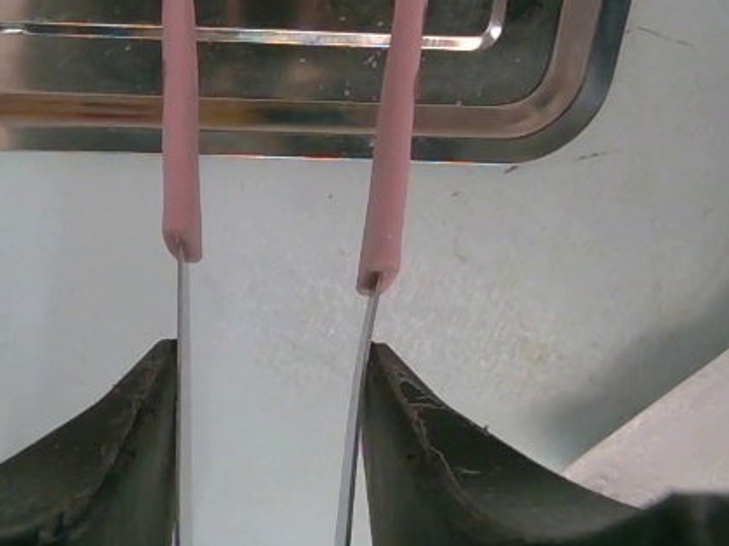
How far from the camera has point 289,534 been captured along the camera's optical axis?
0.391 metres

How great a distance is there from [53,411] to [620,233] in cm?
26.6

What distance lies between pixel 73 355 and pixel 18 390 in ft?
0.110

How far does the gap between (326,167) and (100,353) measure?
0.132 metres

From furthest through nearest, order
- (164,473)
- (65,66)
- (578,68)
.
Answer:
(578,68), (65,66), (164,473)

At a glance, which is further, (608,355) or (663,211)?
(608,355)

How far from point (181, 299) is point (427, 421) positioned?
0.747 ft

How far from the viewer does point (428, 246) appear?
320 mm

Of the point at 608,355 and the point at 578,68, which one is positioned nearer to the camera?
the point at 578,68

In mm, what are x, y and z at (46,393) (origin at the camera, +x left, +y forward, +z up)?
(147, 332, -56)

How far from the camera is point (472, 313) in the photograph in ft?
1.115

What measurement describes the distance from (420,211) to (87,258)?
14.0cm

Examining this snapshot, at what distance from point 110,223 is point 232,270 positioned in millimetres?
54

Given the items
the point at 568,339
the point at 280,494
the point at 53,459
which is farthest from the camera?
the point at 280,494

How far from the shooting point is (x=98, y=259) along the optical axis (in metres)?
0.303

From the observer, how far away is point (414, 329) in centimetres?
34.0

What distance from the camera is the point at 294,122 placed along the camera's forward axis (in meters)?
0.280

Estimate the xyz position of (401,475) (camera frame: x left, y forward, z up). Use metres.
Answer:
(-0.004, 0.092, -0.024)

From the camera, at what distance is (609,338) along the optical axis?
35.5 centimetres

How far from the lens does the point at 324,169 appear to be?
0.299 meters

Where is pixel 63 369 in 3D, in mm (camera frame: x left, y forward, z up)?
(136, 326, -44)

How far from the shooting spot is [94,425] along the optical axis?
0.094 m

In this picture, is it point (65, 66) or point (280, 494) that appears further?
point (280, 494)
